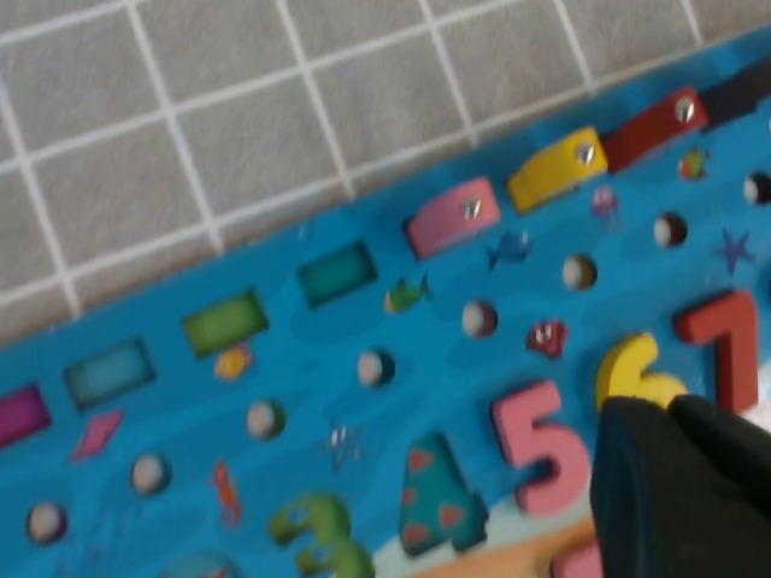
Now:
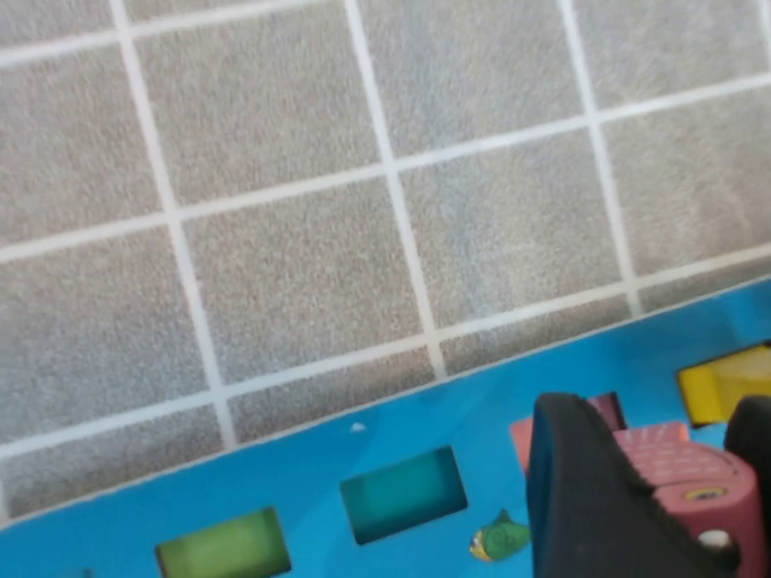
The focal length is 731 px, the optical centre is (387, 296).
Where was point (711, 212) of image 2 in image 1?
[517, 78]
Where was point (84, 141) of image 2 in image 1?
[105, 70]
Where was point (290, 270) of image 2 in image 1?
[248, 141]
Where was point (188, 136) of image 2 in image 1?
[171, 61]
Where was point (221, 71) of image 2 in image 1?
[187, 17]
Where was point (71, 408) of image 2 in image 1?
[118, 240]
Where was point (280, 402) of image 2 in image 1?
[251, 225]
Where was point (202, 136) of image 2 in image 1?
[180, 60]
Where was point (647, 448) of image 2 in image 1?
[456, 186]
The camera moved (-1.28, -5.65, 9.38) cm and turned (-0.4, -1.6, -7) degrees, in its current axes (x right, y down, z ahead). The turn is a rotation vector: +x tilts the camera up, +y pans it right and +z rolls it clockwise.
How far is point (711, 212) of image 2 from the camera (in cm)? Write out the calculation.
In image 1: (517, 78)
Lens distortion: small
With the camera's turn undone = (517, 78) rotated by (0.4, 1.6, 7) degrees = (565, 90)
Parallax in x = 565 - 711 = -146 px
Pixels from centre = 565 - 387 = 178 px
Depth = (focal length · move right - pixels from centre · move ahead) / parallax = (731 · (-1.28) - 178 · 9.38) / (-146) = (-935.68 - 1669.64) / (-146) = -2605.32 / (-146) = 17.8 cm
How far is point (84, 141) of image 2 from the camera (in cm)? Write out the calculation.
In image 1: (105, 70)
Lens distortion: small
With the camera's turn undone = (105, 70) rotated by (0.4, 1.6, 7) degrees = (157, 35)
Parallax in y = 35 - 141 = -106 px
Pixels from centre = 35 - 296 = -261 px
Depth = (focal length · move down - pixels from centre · move ahead) / parallax = (731 · (-5.65) - (-261) · 9.38) / (-106) = (-4130.15 - (-2448.18)) / (-106) = -1681.97 / (-106) = 15.9 cm
